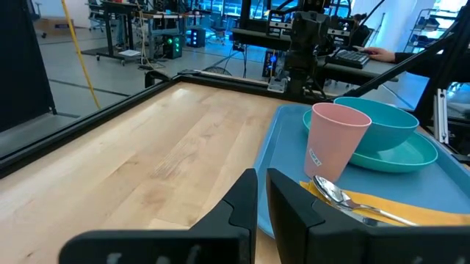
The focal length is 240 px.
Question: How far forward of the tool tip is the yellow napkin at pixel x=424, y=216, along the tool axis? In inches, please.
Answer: 6.5 in

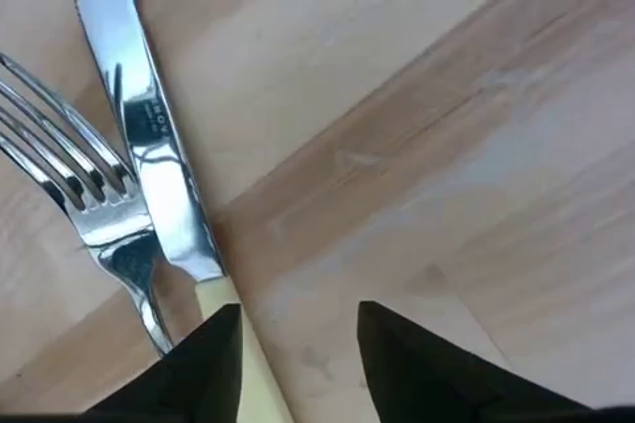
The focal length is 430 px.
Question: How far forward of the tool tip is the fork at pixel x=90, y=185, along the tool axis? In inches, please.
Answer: 0.9 in

